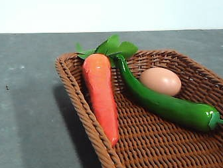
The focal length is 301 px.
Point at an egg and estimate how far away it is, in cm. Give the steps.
Location: (160, 81)
Endpoints: (142, 73), (180, 87)
Apparent size = sqrt((180 - 142)^2 + (87 - 73)^2) = 40 px
True size ≈ 5.7 cm
Distance from the camera = focal length * true size / apparent size = 301 * 5.7 / 40 = 42.9 cm
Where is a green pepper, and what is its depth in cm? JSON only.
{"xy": [165, 104], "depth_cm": 37.9}
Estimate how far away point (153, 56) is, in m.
0.461
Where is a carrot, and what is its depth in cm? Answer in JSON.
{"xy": [100, 95], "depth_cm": 36.5}
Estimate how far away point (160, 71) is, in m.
0.427
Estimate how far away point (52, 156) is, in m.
0.339
